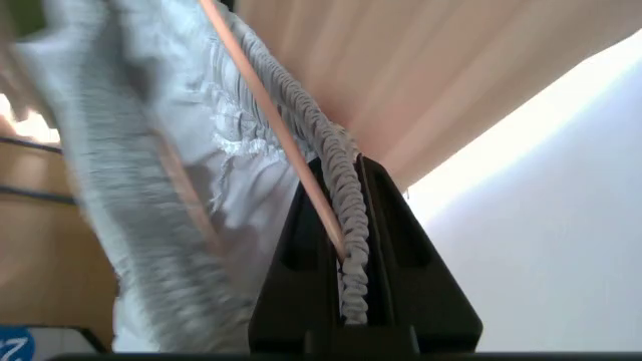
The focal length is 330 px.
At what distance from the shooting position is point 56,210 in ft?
3.047

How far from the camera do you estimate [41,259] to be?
884 millimetres

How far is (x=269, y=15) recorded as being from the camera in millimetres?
717
